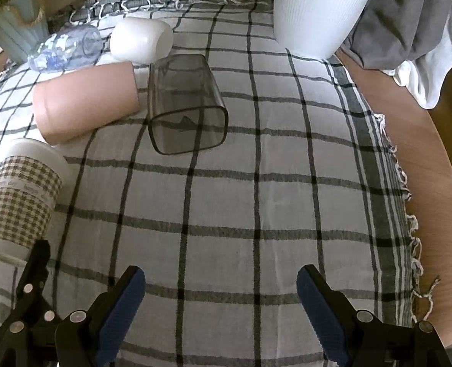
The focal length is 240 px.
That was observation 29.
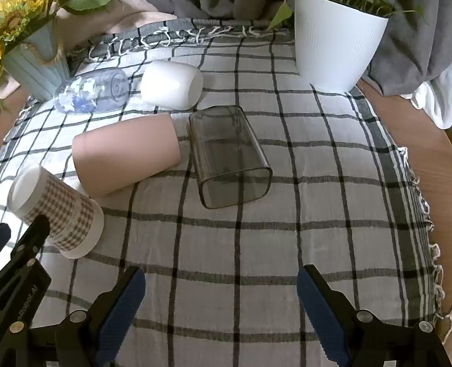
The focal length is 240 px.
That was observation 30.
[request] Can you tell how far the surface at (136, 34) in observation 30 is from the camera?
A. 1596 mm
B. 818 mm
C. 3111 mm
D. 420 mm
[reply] D
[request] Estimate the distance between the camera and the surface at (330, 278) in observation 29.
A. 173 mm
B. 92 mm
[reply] A
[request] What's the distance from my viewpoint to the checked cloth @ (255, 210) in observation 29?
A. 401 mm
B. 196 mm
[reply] B
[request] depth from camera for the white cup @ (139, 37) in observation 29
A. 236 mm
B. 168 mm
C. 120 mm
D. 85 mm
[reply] A
